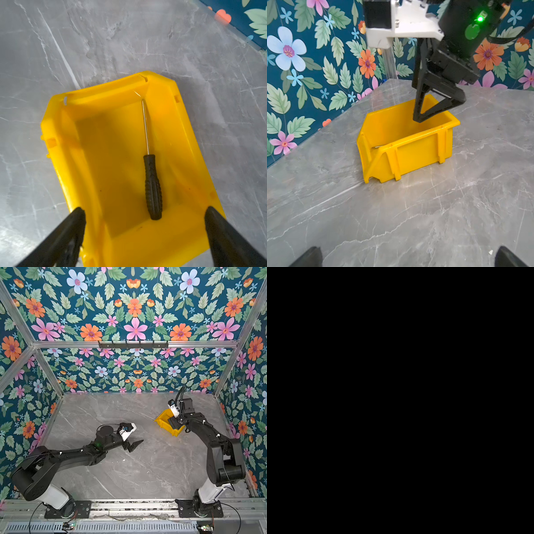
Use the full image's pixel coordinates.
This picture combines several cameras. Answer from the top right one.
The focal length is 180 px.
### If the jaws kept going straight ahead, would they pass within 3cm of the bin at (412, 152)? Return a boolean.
false

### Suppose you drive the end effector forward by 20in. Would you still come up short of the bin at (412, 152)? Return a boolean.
false

